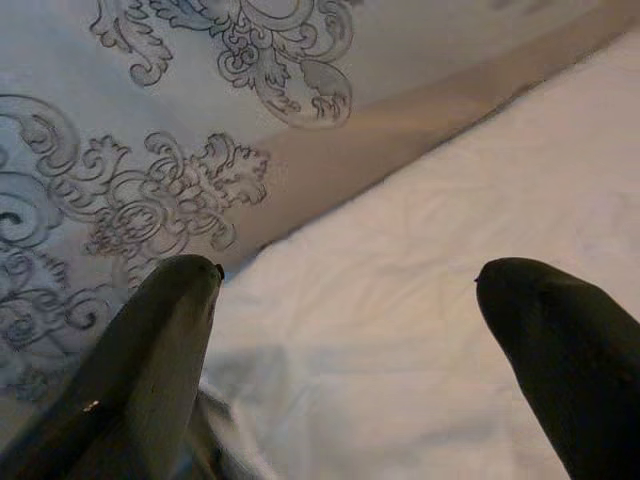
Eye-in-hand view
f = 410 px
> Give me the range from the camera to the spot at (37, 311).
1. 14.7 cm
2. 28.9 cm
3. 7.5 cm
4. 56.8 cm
2
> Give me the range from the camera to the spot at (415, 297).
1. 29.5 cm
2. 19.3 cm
1
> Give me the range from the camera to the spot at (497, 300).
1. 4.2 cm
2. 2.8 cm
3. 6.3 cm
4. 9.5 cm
4
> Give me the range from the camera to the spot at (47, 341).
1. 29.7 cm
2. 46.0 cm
1
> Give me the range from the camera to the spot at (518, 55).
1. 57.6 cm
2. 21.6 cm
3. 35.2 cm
1
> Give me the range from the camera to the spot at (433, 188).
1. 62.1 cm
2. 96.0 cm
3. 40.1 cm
3
